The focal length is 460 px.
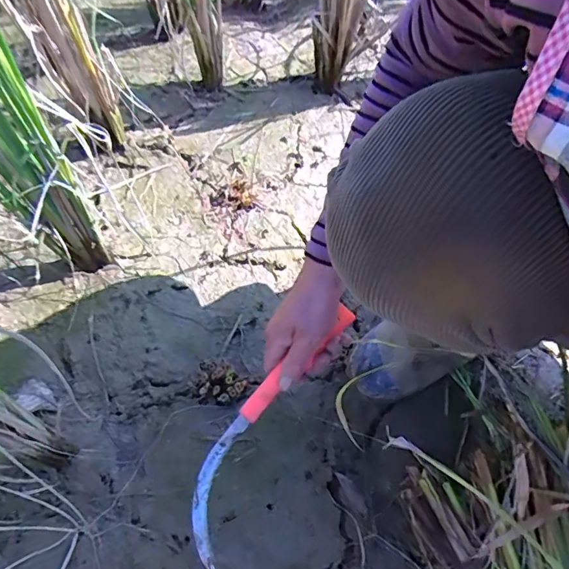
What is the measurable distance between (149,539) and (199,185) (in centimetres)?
53.6

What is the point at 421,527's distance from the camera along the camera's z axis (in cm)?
45.0

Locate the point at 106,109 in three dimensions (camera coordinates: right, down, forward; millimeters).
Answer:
(-302, -295, 805)

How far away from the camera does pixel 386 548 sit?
19.72 inches

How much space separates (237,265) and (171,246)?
109 mm

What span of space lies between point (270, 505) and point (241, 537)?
47mm

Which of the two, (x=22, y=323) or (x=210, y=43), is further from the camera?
(x=210, y=43)

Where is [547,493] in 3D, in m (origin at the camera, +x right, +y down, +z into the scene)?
(0.231, 0.184, 0.390)

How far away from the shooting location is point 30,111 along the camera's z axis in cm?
48.5

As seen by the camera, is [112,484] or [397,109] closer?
[397,109]

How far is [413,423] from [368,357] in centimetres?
9.8

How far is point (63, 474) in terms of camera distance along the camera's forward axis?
1.802 ft

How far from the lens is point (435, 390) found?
0.572m

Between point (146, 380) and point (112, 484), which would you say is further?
point (146, 380)

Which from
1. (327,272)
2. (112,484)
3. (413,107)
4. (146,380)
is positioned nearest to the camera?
(413,107)

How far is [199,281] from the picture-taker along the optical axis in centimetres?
68.6

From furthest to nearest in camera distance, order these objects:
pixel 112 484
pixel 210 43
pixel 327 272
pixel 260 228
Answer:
pixel 210 43 → pixel 260 228 → pixel 112 484 → pixel 327 272

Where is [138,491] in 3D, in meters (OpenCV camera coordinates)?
(-0.175, 0.248, 0.536)

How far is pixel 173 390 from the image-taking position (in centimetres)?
60.2

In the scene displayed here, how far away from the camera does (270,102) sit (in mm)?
892

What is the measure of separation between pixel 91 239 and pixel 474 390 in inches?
21.63

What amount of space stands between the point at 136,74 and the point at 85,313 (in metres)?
0.541

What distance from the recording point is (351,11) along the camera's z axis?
0.759 metres
